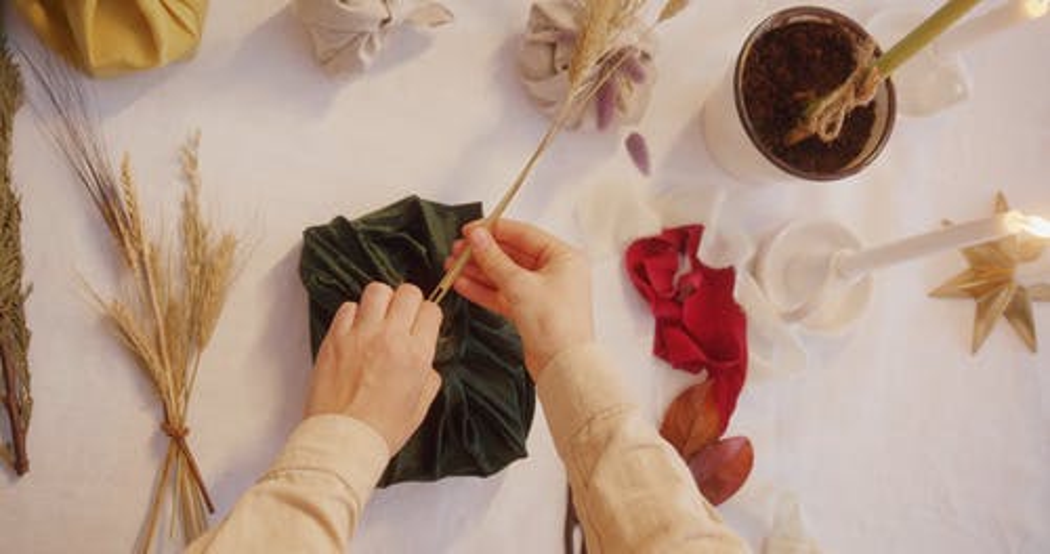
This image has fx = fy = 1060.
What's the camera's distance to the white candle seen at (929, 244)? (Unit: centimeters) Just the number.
82.5
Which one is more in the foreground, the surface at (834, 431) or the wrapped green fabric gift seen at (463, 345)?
wrapped green fabric gift seen at (463, 345)
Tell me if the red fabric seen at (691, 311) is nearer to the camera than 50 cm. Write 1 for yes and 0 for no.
0
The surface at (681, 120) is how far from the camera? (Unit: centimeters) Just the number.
93.9
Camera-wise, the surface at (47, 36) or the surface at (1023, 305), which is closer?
surface at (47, 36)
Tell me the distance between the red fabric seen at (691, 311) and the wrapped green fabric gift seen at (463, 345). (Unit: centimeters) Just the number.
20.5
